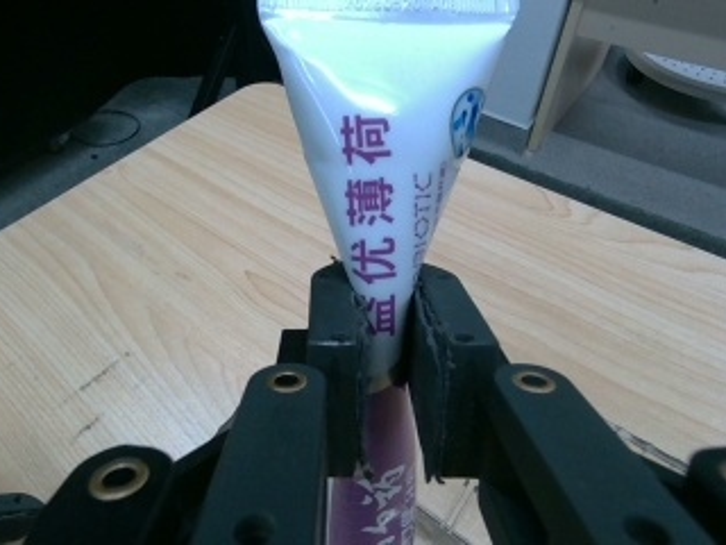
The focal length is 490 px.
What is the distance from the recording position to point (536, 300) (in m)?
0.288

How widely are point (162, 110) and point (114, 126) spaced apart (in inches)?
6.18

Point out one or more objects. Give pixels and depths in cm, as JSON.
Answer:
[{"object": "white tube", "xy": [384, 137], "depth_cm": 7.8}]

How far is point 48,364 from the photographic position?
0.824 feet

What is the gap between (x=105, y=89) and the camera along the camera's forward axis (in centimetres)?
133.6

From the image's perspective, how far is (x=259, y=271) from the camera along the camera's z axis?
0.975 feet

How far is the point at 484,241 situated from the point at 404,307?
0.778 feet

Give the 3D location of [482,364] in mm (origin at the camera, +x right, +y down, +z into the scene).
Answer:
(18, 14, 76)

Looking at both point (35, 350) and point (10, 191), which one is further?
point (10, 191)

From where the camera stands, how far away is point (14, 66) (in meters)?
1.123

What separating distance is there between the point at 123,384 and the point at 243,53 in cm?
126.3

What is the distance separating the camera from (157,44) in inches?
54.31

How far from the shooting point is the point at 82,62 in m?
1.244

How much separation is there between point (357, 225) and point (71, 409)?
0.220 meters

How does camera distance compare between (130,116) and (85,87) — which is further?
(130,116)

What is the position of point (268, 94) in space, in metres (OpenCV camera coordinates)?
(-0.085, -0.161, 0.440)

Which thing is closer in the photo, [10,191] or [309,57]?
[309,57]

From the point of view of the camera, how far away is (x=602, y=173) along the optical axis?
1327 mm
